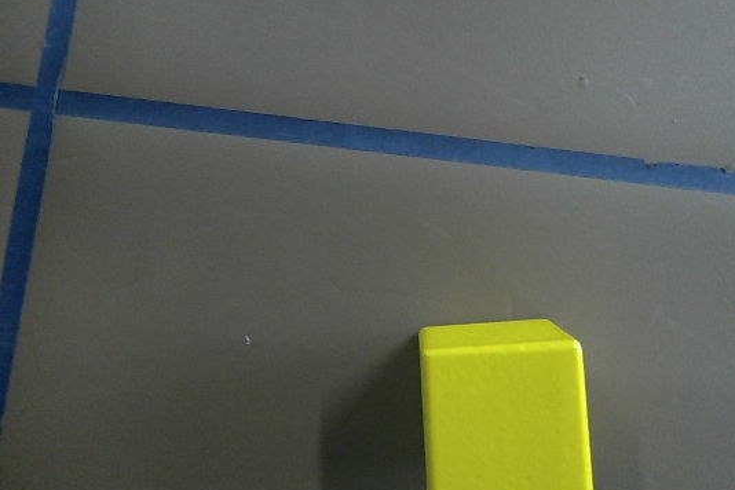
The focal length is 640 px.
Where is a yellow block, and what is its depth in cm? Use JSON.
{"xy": [503, 383], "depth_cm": 19.4}
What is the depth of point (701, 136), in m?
0.254
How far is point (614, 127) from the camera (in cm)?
25.3
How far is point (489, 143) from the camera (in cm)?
25.1
